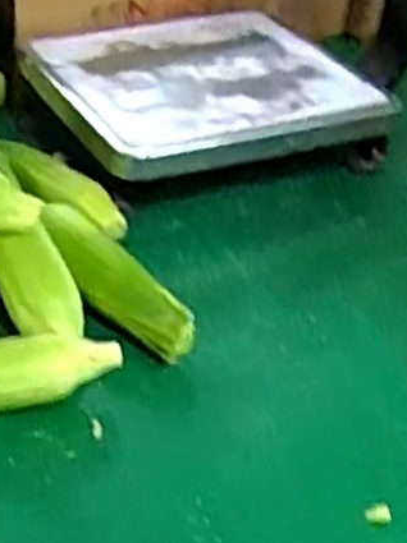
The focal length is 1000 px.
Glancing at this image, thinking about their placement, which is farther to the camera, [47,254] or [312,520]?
[47,254]

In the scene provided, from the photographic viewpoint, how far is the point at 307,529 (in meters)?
0.725

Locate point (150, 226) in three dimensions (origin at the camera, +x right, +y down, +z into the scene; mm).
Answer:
(-53, -44, 984)

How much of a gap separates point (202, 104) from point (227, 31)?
0.775 ft

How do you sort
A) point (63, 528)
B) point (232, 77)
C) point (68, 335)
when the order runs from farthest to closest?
1. point (232, 77)
2. point (68, 335)
3. point (63, 528)

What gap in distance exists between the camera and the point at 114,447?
2.538ft

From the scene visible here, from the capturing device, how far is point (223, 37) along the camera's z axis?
3.996 feet

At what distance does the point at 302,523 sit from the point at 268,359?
17.2 cm

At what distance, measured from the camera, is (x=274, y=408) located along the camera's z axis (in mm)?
818

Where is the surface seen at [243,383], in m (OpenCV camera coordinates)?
(0.033, 0.093, 0.831)

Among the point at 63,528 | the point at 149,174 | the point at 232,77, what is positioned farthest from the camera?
the point at 232,77

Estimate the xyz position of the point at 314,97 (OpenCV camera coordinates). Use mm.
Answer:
(111, -177, 1038)

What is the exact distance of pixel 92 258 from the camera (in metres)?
0.901

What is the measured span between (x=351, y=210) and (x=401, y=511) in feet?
1.366

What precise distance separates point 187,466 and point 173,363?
0.326 feet

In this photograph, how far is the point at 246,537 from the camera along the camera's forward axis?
2.335 ft

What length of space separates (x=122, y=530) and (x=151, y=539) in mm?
22

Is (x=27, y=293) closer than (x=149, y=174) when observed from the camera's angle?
Yes

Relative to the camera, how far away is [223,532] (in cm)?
71.3

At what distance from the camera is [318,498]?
0.747 metres

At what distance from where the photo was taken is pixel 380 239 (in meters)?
1.051

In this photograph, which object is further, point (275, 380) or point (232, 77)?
point (232, 77)

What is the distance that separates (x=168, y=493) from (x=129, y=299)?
0.645 ft
